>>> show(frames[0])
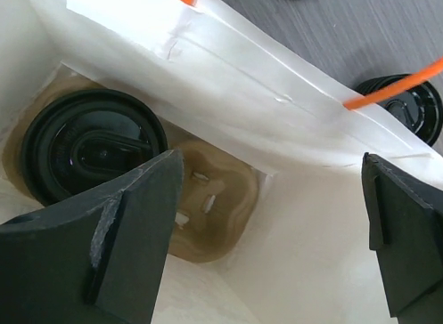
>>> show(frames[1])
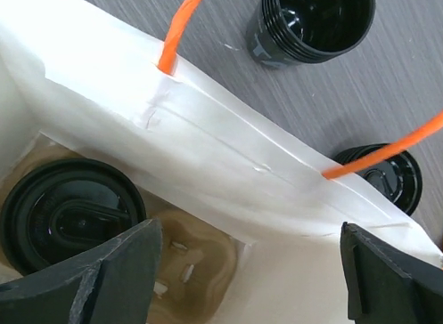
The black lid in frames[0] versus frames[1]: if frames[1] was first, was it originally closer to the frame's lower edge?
Yes

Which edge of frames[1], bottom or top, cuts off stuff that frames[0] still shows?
Bottom

